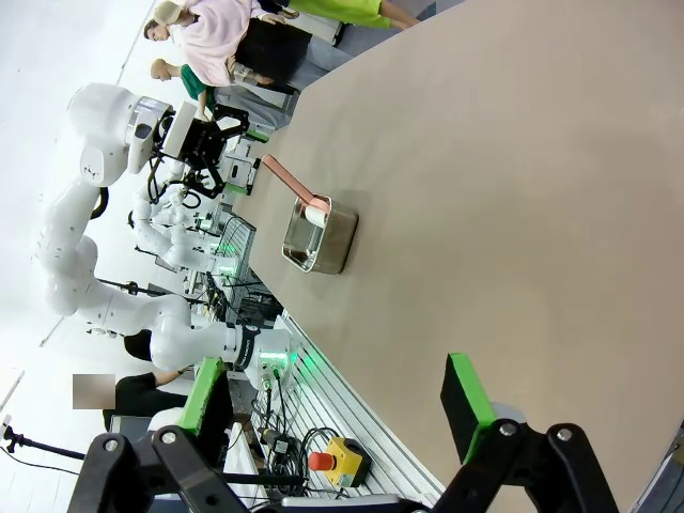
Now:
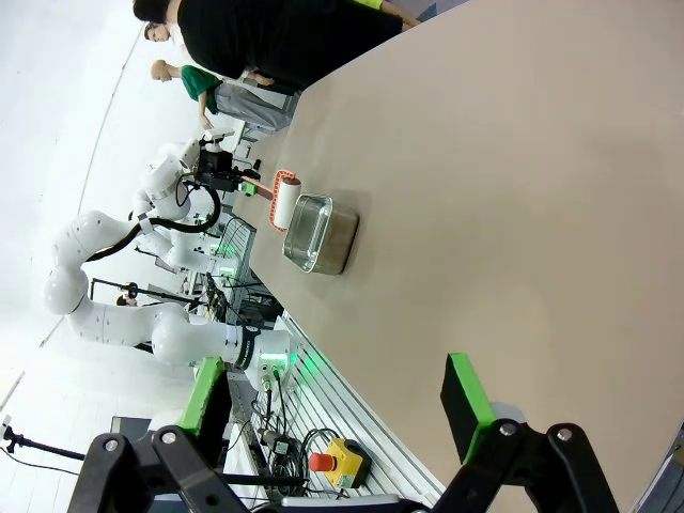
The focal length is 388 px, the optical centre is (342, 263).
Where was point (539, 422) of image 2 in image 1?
[538, 422]
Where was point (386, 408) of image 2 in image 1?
[385, 408]
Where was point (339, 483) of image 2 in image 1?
[339, 482]
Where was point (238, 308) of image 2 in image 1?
[238, 307]
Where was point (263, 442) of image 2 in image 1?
[263, 441]
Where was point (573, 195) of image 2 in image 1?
[573, 194]
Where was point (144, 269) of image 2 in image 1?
[145, 269]
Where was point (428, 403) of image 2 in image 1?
[428, 403]
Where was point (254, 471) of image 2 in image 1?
[254, 470]
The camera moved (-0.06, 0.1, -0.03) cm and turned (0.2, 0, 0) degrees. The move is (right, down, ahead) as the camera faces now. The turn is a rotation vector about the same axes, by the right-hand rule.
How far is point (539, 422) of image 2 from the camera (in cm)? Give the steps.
Same point in image 1: (538, 422)
Lens distortion: too large to triangulate
Depth ≈ 26.6 cm
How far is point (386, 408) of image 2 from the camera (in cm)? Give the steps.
Same point in image 1: (385, 408)
Lens distortion: too large to triangulate
Depth ≈ 44.3 cm
